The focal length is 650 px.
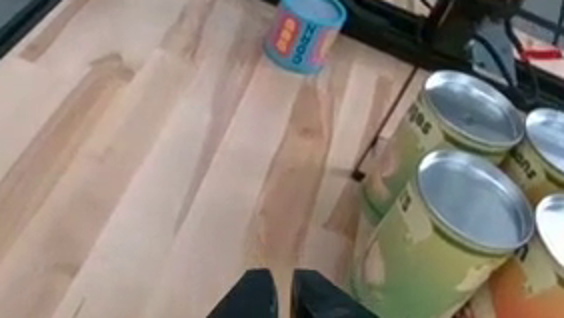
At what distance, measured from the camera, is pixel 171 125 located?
518mm

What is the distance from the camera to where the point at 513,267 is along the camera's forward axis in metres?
0.357

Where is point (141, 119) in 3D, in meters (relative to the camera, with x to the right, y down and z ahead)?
(-0.112, -0.031, 0.512)

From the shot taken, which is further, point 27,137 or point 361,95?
point 361,95

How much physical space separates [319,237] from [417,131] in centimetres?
12.2

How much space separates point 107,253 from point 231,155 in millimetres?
143

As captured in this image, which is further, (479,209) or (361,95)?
(361,95)

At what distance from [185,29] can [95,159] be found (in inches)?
8.00

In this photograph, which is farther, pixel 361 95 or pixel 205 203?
pixel 361 95

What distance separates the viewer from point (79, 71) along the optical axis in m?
0.527

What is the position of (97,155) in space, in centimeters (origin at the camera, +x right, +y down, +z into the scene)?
(-13.5, -0.3, 46.8)

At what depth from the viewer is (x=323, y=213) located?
0.506 meters

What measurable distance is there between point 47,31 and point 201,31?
5.75 inches

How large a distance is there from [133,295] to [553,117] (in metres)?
0.292

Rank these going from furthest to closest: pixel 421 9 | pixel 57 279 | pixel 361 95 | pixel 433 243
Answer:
1. pixel 421 9
2. pixel 361 95
3. pixel 57 279
4. pixel 433 243

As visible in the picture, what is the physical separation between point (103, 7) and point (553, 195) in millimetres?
423

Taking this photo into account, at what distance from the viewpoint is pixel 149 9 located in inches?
24.56

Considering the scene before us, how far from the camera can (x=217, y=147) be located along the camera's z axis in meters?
0.519

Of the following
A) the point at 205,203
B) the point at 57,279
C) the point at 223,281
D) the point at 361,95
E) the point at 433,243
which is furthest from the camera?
the point at 361,95

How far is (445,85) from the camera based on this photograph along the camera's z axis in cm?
42.0

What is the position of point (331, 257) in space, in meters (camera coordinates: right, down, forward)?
(0.035, 0.072, 0.476)

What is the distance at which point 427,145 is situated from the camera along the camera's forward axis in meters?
0.401

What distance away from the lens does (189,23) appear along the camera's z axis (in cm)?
62.9
